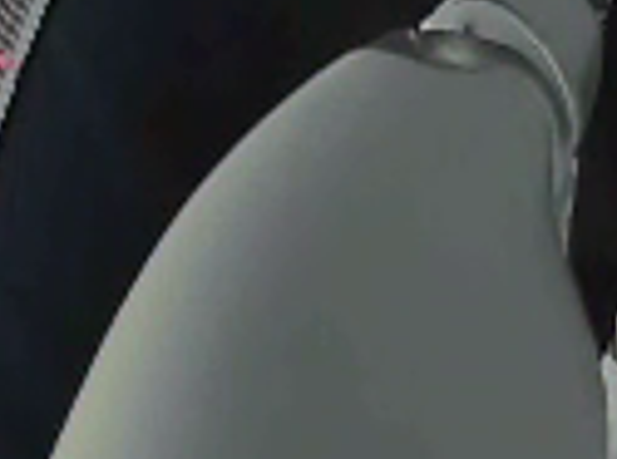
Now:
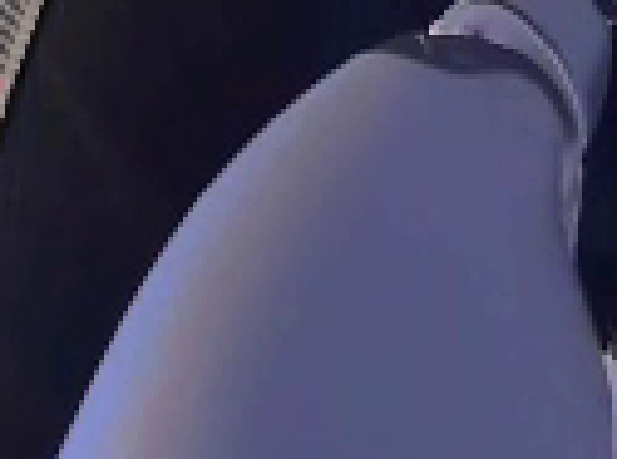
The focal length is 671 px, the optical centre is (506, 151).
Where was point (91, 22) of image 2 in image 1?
[104, 5]
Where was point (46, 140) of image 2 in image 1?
[55, 120]
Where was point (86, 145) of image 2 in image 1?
[95, 127]
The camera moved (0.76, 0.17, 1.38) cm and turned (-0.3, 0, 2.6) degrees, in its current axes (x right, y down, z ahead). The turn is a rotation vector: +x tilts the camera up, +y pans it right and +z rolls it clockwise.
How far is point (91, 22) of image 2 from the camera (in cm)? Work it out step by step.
Match in image 1: (104, 5)
Lens distortion: too large to triangulate
Depth by eye ≈ 110.0 cm
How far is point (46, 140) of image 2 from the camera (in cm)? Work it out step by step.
Match in image 1: (55, 120)
Lens distortion: too large to triangulate
Depth by eye ≈ 105.0 cm
